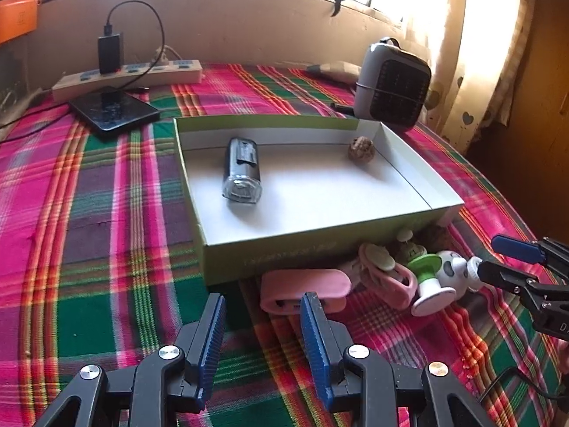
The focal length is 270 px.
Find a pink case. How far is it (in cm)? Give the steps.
Pixel: (283, 289)
Endpoints: (260, 292), (350, 290)
Apparent size = √((350 - 260)² + (292 - 290)²) = 90 px
Actual size ≈ 4.7 cm
Distance from the camera = focal length · actual size / apparent size = 270 · 4.7 / 90 = 14.1 cm
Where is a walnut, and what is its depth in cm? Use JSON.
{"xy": [361, 150], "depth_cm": 25.5}
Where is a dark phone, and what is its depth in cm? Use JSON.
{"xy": [107, 110], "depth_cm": 26.2}
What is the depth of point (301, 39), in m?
0.517
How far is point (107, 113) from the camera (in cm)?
25.6
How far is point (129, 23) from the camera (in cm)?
36.8
